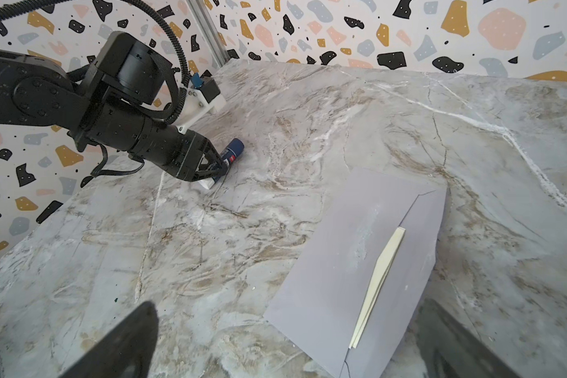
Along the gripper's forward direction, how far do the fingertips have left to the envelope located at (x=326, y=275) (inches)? 6.1 in
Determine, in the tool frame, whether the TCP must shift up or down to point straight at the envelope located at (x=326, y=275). down
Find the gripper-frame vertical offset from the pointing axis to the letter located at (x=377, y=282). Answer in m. 0.149 m down
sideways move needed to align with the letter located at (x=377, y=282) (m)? 0.096 m right
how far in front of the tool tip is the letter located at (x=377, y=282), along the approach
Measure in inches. 5.4 in
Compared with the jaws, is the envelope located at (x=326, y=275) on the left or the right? right
